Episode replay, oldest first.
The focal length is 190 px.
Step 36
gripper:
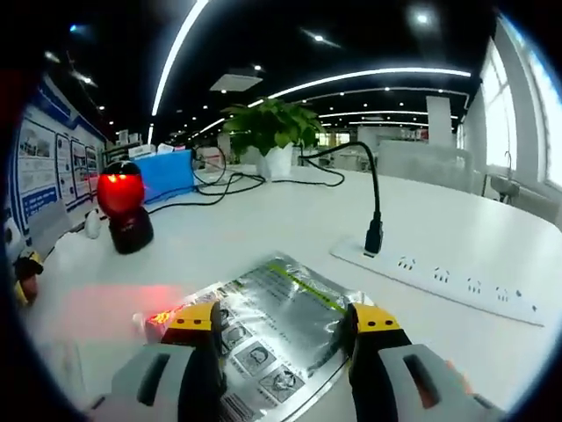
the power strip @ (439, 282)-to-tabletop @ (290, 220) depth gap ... 17 cm
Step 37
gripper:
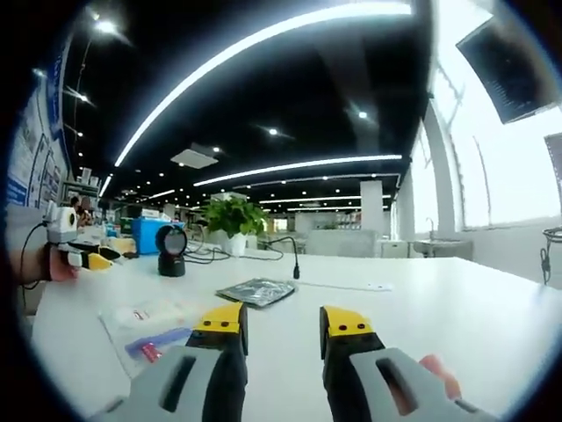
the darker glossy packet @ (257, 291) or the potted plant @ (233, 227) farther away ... the potted plant
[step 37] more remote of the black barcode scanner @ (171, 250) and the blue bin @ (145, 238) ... the blue bin
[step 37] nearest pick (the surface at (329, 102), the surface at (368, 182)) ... the surface at (329, 102)
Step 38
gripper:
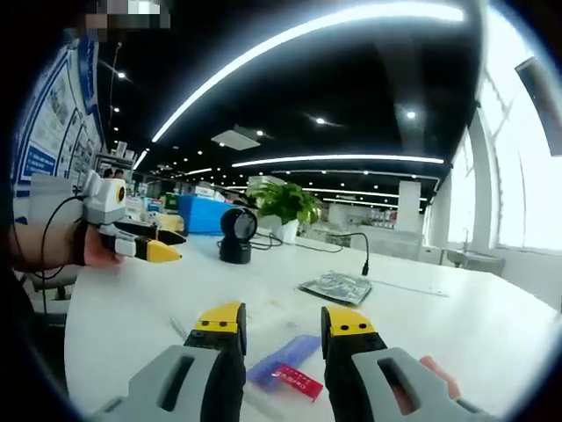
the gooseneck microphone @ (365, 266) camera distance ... 48 cm
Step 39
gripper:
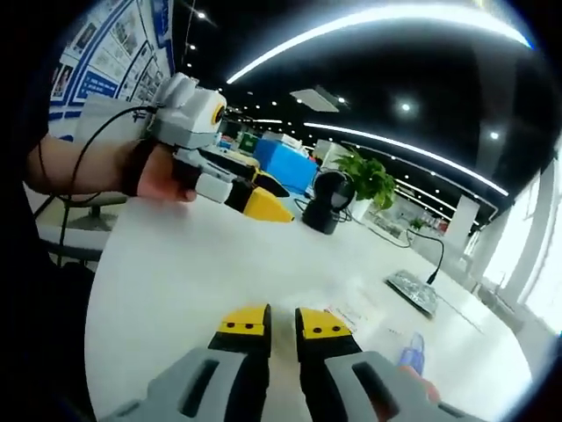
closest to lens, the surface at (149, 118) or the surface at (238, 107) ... the surface at (149, 118)
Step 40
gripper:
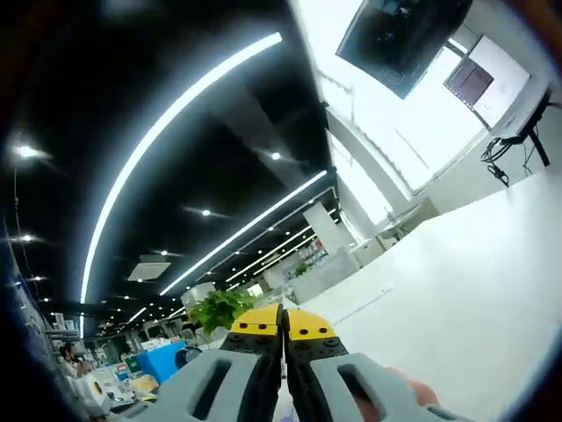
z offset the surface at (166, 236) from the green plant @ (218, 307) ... 229 cm
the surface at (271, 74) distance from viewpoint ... 176 cm
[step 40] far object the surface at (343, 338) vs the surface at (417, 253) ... the surface at (417, 253)
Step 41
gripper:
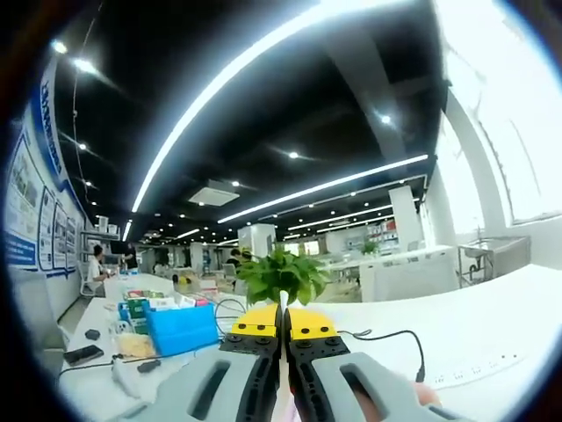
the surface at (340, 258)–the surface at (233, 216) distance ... 310 cm
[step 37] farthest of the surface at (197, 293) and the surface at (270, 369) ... the surface at (197, 293)
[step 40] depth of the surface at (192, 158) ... 219 cm
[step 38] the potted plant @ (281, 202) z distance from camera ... 90 cm
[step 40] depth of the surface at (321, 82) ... 191 cm
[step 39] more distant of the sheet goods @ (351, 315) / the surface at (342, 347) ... the sheet goods @ (351, 315)
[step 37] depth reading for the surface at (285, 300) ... 34 cm
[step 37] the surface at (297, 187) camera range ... 529 cm
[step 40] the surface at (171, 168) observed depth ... 210 cm
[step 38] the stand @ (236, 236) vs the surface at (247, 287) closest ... the surface at (247, 287)
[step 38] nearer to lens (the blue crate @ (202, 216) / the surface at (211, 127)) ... the blue crate @ (202, 216)
